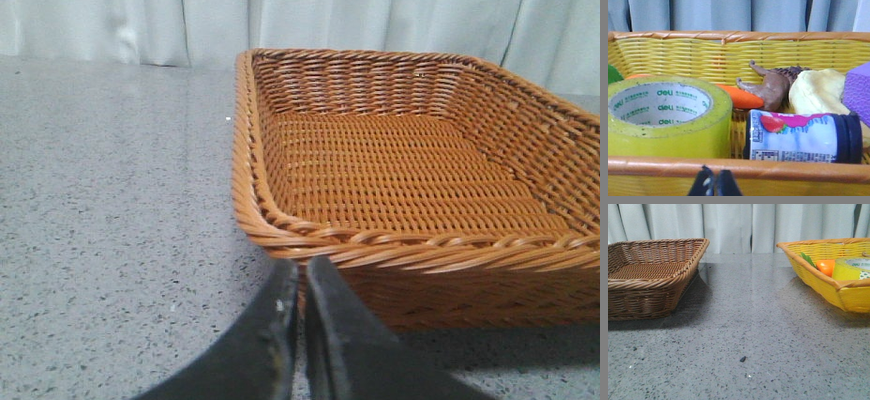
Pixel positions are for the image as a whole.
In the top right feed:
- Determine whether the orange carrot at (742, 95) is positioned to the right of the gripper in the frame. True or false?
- True.
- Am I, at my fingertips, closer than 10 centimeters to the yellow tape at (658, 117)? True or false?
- False.
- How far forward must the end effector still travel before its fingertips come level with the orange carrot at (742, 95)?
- 0.198 meters.
